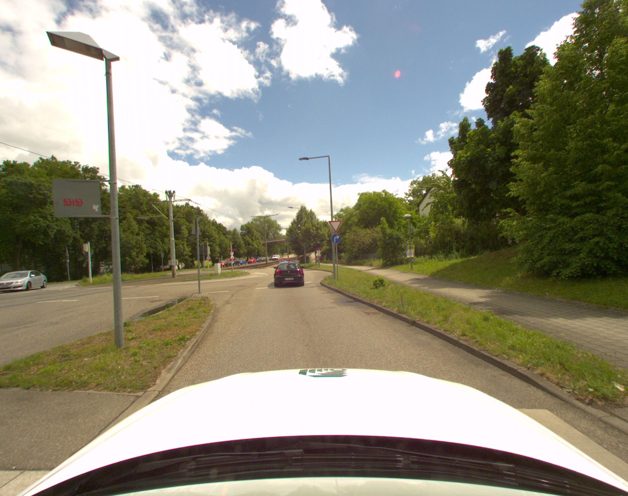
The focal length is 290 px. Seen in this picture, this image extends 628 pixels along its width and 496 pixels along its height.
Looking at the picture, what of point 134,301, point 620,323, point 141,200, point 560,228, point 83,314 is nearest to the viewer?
point 620,323

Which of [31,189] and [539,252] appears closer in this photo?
[539,252]

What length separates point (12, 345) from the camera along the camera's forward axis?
19.0ft

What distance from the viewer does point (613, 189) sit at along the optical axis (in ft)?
26.4

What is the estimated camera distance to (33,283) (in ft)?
70.0

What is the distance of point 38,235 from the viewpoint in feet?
103

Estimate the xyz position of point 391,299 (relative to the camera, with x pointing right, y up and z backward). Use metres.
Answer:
(2.45, -1.60, -9.09)

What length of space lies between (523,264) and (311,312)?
7.77 metres

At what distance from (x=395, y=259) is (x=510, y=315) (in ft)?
66.0

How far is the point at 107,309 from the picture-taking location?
10085 millimetres

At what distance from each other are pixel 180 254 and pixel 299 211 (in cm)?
2160

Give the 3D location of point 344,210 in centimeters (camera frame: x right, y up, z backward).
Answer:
(511, 599, -4805)

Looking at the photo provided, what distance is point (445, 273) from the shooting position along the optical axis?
15421 mm

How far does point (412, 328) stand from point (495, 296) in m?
4.08

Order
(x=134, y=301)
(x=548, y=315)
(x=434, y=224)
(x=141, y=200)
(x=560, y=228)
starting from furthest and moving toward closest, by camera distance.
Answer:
1. (x=141, y=200)
2. (x=434, y=224)
3. (x=134, y=301)
4. (x=560, y=228)
5. (x=548, y=315)

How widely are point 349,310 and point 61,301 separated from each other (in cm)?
1239

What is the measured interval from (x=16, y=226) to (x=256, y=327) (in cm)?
3735

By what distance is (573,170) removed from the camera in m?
9.33

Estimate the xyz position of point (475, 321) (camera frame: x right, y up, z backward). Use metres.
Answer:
(3.13, -1.40, -5.55)

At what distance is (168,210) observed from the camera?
59988 mm

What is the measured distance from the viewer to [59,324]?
7.75 metres

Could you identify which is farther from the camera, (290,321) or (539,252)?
(539,252)

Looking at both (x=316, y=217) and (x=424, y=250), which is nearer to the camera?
(x=424, y=250)
